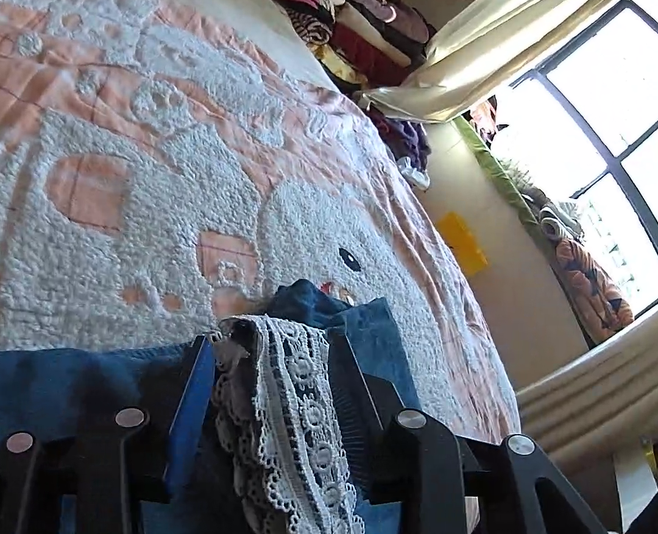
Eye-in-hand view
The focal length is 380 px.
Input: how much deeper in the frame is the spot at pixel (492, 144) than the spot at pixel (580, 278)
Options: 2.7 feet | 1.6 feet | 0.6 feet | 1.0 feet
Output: 1.6 feet
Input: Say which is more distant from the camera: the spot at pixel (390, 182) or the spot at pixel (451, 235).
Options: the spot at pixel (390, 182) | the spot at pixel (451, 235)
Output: the spot at pixel (451, 235)
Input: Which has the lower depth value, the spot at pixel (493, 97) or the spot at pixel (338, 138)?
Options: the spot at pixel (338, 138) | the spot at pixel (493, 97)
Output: the spot at pixel (338, 138)
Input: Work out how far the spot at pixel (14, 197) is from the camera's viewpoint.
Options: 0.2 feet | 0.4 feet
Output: 0.4 feet
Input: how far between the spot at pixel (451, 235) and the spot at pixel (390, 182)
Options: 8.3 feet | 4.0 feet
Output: 4.0 feet
